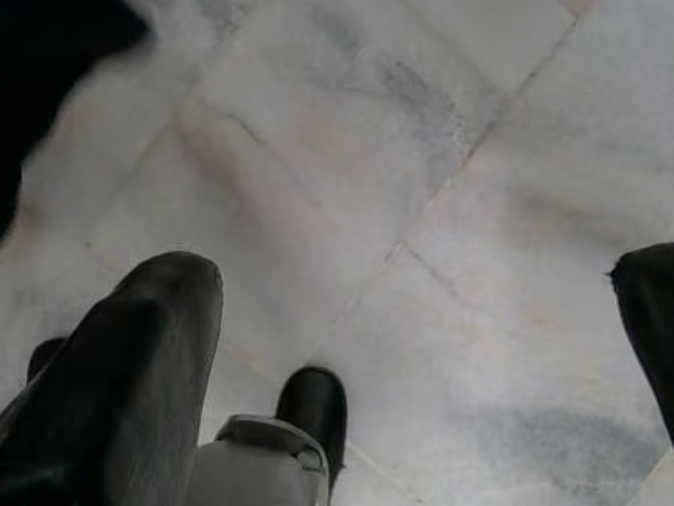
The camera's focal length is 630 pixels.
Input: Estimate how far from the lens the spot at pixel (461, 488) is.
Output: Estimated at 63.8 centimeters.
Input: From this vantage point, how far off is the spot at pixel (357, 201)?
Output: It's roughly 64.9 centimeters from the lens.
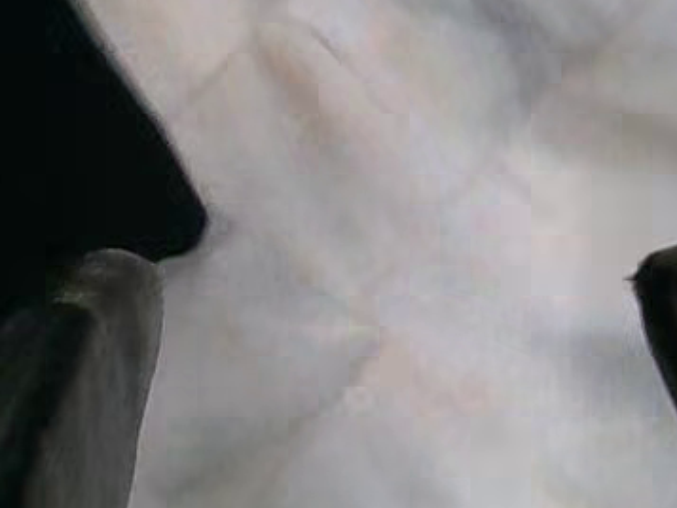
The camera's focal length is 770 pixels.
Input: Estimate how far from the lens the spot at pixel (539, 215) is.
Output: Estimated at 73.0 centimeters.
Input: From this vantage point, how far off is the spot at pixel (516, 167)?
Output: It's roughly 74.3 centimeters from the lens.
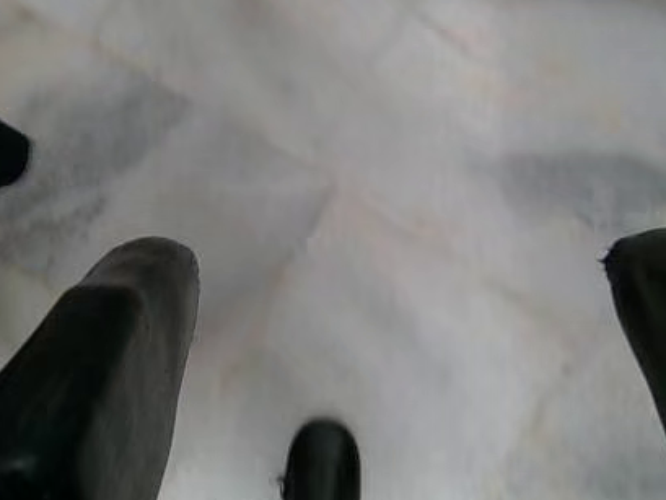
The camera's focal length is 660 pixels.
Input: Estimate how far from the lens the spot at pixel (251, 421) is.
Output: Estimated at 65.5 centimeters.
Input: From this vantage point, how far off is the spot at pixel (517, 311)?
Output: It's roughly 65.6 centimeters from the lens.
